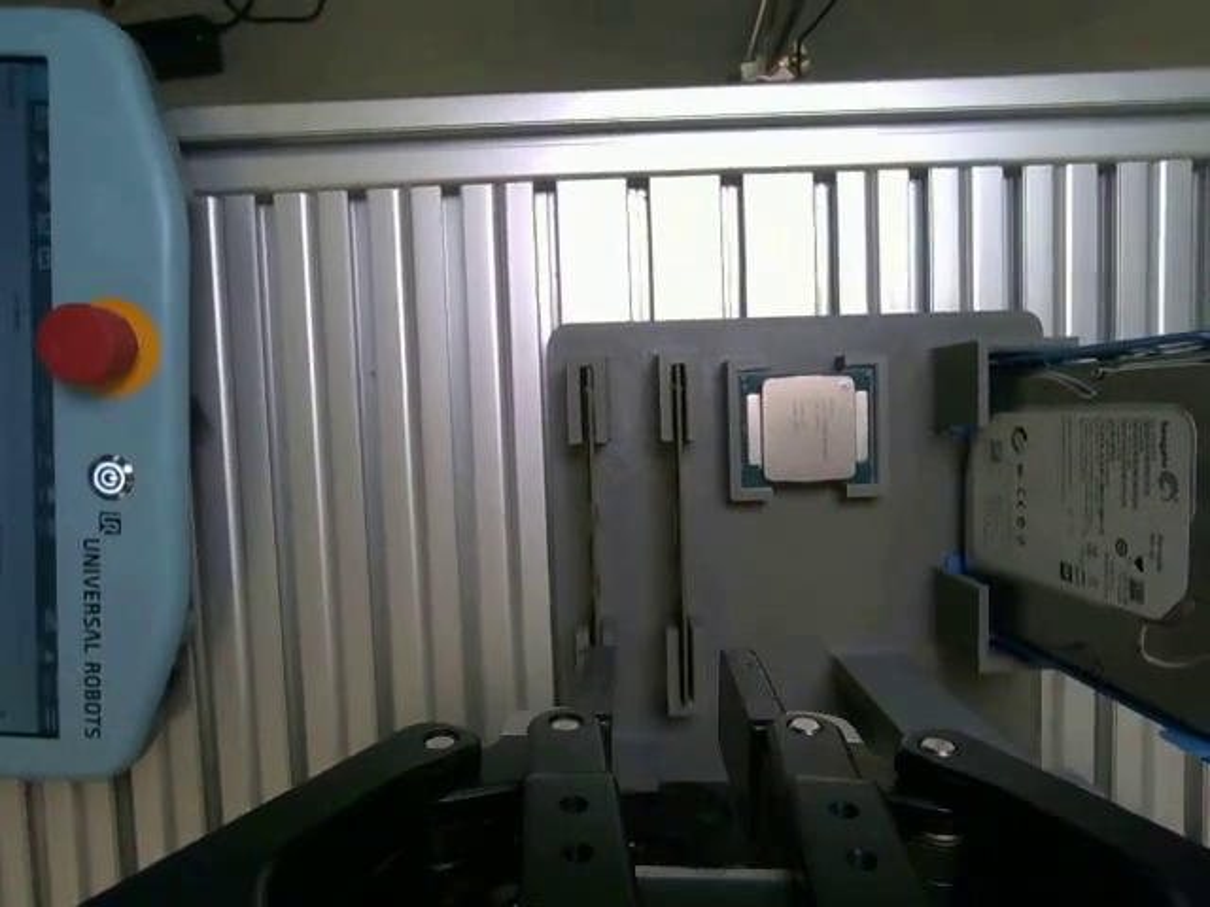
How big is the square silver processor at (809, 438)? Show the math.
Actual size: about 4.2 cm
Edge pixels: (806, 376), (811, 480)
Size in the image = sqrt((811 - 806)^2 + (480 - 376)^2) = 104 px
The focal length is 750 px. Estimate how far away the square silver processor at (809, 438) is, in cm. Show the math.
Depth = focal length * actual size / size in the image = 750 * 4.2 / 104 = 30.3 cm
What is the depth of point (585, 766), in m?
0.10
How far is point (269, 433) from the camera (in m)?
0.32
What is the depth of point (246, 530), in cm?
32.4
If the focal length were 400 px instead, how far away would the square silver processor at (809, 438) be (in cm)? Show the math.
Depth = focal length * actual size / size in the image = 400 * 4.2 / 104 = 16.2 cm
